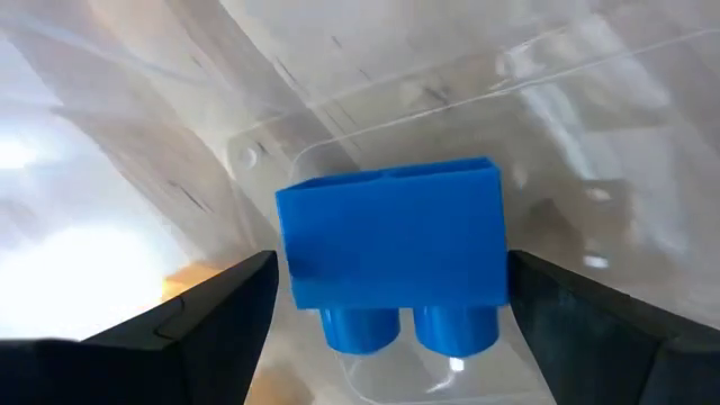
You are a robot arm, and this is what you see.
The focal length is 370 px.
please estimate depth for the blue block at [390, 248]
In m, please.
0.096 meters
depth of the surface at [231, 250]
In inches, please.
6.1 inches
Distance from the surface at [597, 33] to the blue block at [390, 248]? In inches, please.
3.6 inches
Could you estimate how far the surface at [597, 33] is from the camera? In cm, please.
10.9 centimeters
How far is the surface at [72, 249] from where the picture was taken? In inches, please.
7.1 inches
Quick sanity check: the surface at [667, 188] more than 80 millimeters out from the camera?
yes
